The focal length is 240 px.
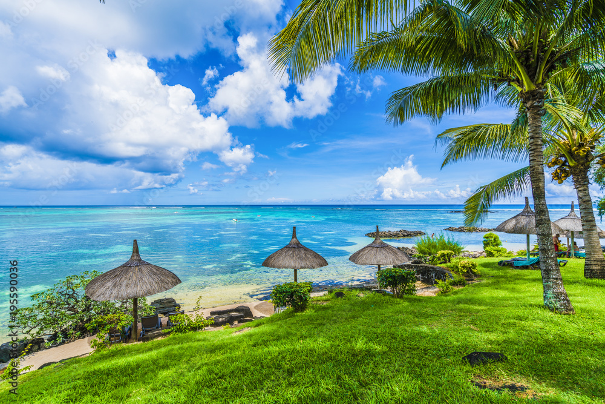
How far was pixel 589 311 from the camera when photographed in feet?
14.5

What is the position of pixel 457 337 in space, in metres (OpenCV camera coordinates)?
(2.45, 2.13, 3.74)

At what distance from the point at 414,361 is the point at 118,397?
3.68 metres

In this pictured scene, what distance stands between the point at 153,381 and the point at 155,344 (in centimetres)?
215

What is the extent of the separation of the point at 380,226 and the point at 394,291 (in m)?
31.8

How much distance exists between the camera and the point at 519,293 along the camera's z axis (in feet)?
20.4

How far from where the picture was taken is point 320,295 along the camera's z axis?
9219 mm

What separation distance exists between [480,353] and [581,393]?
2.81 ft

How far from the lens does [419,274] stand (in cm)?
1021

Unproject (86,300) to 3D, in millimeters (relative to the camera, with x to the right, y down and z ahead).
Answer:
(-5886, 2691, 6461)

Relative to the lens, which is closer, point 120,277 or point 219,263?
point 120,277

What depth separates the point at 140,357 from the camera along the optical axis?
158 inches

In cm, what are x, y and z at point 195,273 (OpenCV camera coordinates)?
(-614, 410, 1361)

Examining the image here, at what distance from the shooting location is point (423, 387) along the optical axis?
2553mm

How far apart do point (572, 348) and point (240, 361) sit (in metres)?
4.56

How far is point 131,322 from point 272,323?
146 inches

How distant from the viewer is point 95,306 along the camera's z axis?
21.0ft

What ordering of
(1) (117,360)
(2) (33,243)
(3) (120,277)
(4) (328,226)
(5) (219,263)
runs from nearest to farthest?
1. (1) (117,360)
2. (3) (120,277)
3. (5) (219,263)
4. (2) (33,243)
5. (4) (328,226)

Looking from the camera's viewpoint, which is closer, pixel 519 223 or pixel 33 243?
pixel 519 223

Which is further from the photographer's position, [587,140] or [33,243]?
[33,243]

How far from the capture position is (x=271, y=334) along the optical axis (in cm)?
447

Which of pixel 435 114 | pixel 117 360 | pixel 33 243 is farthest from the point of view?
pixel 33 243

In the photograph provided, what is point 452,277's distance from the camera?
8.66 meters
